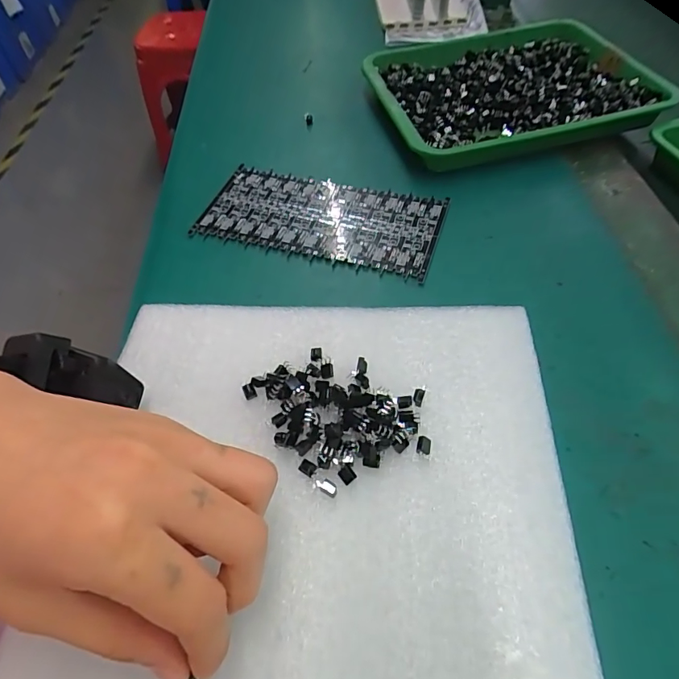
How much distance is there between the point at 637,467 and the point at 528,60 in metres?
0.384

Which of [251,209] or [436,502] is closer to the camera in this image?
[436,502]

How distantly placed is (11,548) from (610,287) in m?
0.297

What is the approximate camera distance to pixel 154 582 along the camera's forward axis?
0.415 feet

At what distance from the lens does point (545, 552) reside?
17.7 centimetres

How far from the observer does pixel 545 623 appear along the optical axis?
0.537ft

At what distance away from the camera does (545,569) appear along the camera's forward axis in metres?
0.173

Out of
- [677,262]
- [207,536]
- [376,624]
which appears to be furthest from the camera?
[677,262]

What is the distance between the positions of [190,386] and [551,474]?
0.572 feet

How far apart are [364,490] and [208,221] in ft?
0.707

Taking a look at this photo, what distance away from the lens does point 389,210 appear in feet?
1.025

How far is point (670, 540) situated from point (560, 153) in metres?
0.273

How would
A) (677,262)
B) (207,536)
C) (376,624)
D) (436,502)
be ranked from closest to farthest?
(207,536) < (376,624) < (436,502) < (677,262)

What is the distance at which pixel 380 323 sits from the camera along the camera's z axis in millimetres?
247

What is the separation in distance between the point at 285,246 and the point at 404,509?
0.182 metres

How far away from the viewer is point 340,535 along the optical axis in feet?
0.618

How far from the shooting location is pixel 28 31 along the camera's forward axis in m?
2.146

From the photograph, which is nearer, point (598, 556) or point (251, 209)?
point (598, 556)

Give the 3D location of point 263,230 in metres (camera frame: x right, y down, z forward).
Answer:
(-0.051, -0.074, 0.308)

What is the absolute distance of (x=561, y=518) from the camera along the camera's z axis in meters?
0.183

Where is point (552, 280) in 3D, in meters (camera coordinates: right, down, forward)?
(0.128, -0.035, 0.269)

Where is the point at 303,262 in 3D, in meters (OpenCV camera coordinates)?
(-0.024, -0.050, 0.295)

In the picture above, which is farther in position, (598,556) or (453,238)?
(453,238)
